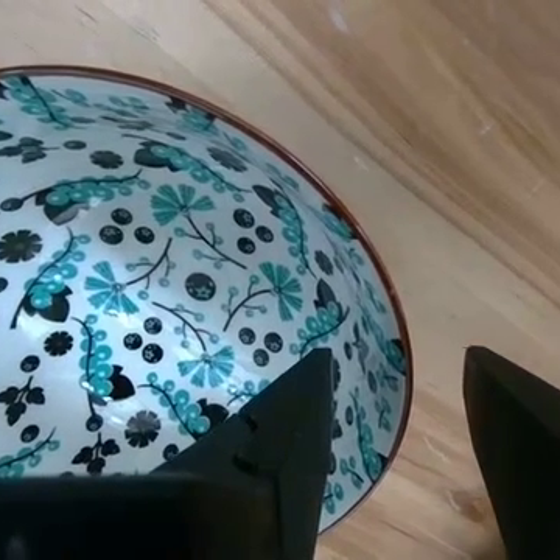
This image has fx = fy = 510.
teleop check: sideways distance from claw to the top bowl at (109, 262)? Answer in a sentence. It's 8.0 cm left.
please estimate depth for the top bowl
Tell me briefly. Depth: 14.2 cm.
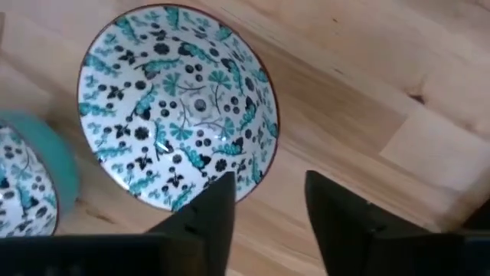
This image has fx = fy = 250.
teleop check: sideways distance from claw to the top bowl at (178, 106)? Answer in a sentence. It's 6.2 cm left.
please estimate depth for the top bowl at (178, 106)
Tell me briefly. Depth: 17.8 cm.
